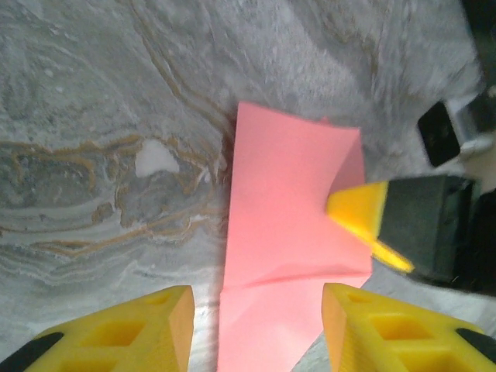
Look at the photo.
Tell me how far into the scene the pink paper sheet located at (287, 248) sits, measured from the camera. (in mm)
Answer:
189
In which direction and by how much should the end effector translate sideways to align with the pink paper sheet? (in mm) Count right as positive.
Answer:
+20
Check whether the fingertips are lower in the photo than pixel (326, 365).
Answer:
no
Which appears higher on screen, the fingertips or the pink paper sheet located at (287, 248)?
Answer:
the pink paper sheet located at (287, 248)
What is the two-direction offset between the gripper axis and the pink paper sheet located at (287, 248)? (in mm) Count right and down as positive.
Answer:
+20, +45
